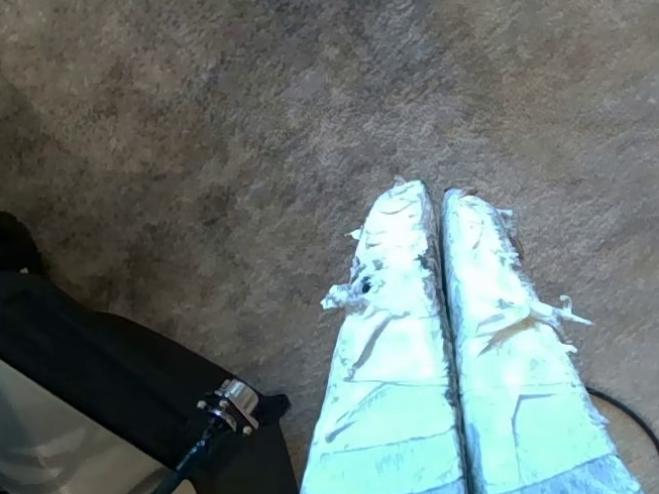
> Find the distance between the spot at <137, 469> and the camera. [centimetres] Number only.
35.6
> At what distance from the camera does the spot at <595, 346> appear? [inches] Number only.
21.9
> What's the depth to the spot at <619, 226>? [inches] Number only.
20.6
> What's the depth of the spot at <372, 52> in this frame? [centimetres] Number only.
50.4
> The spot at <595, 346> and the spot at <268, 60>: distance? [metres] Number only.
0.368
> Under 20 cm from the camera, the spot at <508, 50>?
Nope
